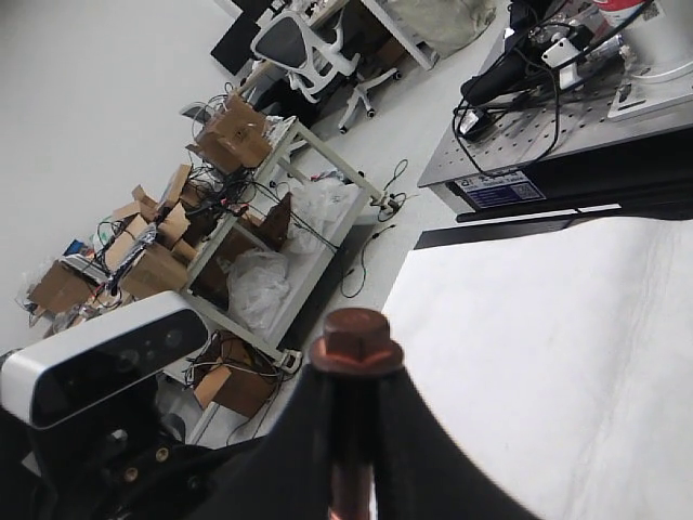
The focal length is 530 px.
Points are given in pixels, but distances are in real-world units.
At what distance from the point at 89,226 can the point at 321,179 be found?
188.3 centimetres

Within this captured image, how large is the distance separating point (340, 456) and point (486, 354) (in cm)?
49.1

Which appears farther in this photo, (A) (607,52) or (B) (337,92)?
(B) (337,92)

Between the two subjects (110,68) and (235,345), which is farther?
(110,68)

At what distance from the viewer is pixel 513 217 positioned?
0.732m

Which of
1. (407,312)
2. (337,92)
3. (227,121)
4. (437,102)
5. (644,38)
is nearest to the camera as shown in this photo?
(644,38)

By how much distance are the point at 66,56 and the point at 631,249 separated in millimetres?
3896

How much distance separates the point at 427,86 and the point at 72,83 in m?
2.331

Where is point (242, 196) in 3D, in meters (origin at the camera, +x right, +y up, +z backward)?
(-0.468, 0.172, -2.219)

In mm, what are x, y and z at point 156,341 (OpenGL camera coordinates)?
(-72, -38, -195)

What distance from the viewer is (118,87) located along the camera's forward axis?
3.675 m

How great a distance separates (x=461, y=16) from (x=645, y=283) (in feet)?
8.660

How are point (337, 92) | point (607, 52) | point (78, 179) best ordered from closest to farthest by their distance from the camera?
point (607, 52) < point (78, 179) < point (337, 92)

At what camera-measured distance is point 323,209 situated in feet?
8.099

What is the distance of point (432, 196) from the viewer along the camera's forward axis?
2.245 meters

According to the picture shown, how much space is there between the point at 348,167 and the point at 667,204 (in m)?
1.942

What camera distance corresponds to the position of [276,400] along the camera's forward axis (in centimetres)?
223.9

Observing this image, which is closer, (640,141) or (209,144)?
(640,141)

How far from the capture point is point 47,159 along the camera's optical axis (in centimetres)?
348.1

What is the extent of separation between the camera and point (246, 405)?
2.250 m

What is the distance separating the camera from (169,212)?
219.9cm

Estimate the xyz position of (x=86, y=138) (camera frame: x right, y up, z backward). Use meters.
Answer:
(-1.786, 0.665, -3.584)

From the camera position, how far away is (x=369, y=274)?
2265 mm
